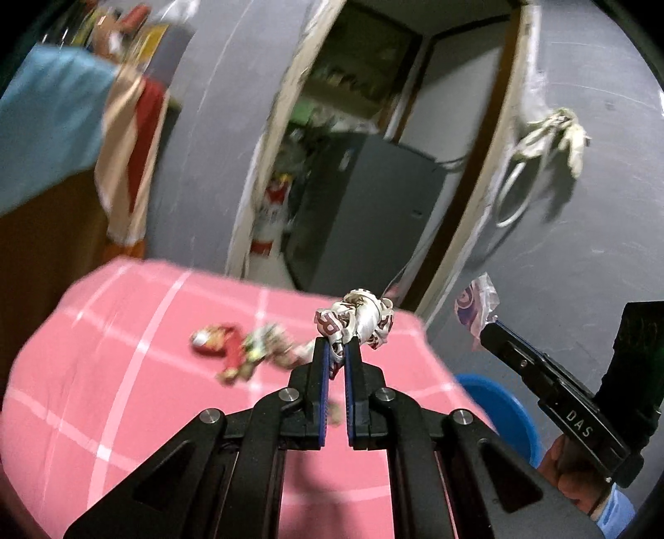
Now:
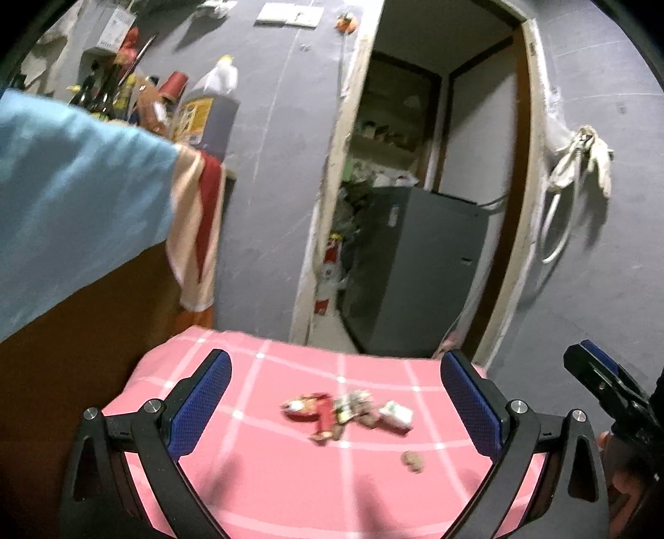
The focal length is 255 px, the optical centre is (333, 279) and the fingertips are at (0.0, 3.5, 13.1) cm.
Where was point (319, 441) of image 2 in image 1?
[226, 380]
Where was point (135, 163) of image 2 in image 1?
[66, 86]
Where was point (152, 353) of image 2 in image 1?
[75, 285]
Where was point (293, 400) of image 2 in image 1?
[199, 331]
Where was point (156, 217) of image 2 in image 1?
[84, 141]
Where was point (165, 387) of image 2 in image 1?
[77, 317]
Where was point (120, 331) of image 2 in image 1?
[42, 259]
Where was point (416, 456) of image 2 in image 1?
[335, 406]
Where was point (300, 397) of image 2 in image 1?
[208, 328]
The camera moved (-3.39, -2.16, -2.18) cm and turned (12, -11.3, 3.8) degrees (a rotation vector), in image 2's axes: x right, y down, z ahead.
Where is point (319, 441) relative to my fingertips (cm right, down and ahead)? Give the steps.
In image 1: (226, 380)
Lens distortion: too large to triangulate
Depth ≈ 20.5 cm
Right of the camera ≈ -1.3 cm
Down from the camera ≈ 15.2 cm
From the fingertips = (right, down, depth) - fingertips = (-1.3, 15.2, 20.5) - (0.0, 3.5, 13.1) = (-1.3, 11.7, 7.4) cm
If I closed now, would that point be between the fingertips? no
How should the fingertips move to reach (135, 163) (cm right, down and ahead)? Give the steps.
In image 1: (66, 86)
Lens distortion: too large to triangulate
Depth ≈ 15.6 cm
Right of the camera ≈ -17.5 cm
Down from the camera ≈ -10.3 cm
From the fingertips = (right, down, depth) - fingertips = (-17.5, -10.3, 15.6) - (0.0, 3.5, 13.1) = (-17.5, -13.8, 2.5) cm
If I closed now, would that point be between the fingertips? no
